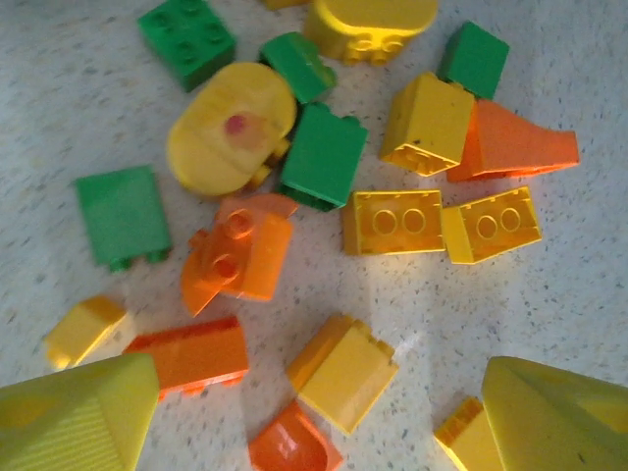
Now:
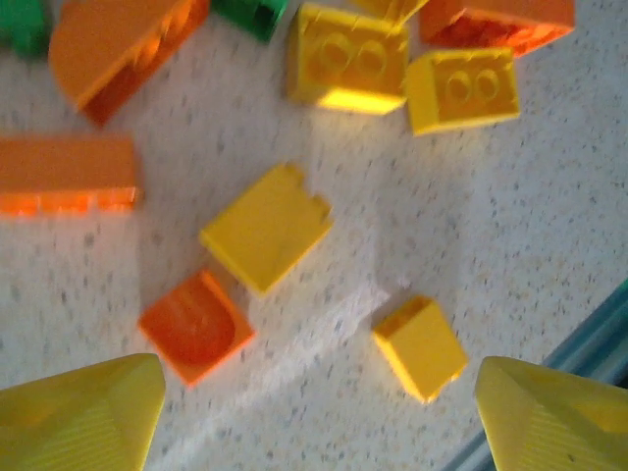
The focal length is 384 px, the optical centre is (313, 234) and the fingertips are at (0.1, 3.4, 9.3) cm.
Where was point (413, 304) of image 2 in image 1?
[468, 406]
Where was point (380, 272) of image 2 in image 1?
[435, 381]
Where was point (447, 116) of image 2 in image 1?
[480, 254]
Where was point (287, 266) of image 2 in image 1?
[366, 407]
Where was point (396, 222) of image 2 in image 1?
[445, 336]
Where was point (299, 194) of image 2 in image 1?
[369, 348]
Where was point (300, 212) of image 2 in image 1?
[371, 362]
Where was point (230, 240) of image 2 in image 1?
[321, 396]
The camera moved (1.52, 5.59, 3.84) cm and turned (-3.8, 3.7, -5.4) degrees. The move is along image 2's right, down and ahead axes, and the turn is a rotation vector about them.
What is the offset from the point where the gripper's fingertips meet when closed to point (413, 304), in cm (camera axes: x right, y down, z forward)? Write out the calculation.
Match in image 1: (468, 406)
Lens distortion: small
Corrected for the turn = (468, 406) rotated by (3.8, -3.7, 5.4) degrees = (421, 385)
Shift in y = 385 - 304 = 81 px
Pixels from centre = 385 - 234 = 151 px
Depth = (focal length · move down - pixels from centre · move ahead) / shift = (384 · 5.59 - 151 · 3.84) / 81 = (2146.56 - 579.84) / 81 = 1566.72 / 81 = 19.3 cm
Right of the camera = (x - centre x) · depth / focal length = (413 - 313) · 19.3 / 384 = 5.0 cm
Down from the camera = (y - centre y) · depth / focal length = (304 - 234) · 19.3 / 384 = 3.5 cm
Offset = (right, down, depth) - fingertips = (5.0, 3.5, 19.3) - (0.1, 3.4, 9.3) = (4.9, 0.1, 10.0) cm
Between the fingers? no
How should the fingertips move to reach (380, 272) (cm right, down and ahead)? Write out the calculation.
Match in image 1: (435, 381)
Lens distortion: small
Corrected for the turn = (435, 381) rotated by (3.8, -3.7, 5.4) degrees = (393, 359)
Shift in y = 359 - 272 = 87 px
Pixels from centre = 359 - 234 = 125 px
Depth = (focal length · move down - pixels from centre · move ahead) / shift = (384 · 5.59 - 125 · 3.84) / 87 = (2146.56 - 480) / 87 = 1666.56 / 87 = 19.2 cm
Right of the camera = (x - centre x) · depth / focal length = (380 - 313) · 19.2 / 384 = 3.3 cm
Down from the camera = (y - centre y) · depth / focal length = (272 - 234) · 19.2 / 384 = 1.9 cm
Offset = (right, down, depth) - fingertips = (3.3, 1.9, 19.2) - (0.1, 3.4, 9.3) = (3.2, -1.5, 9.9) cm
Between the fingers? no
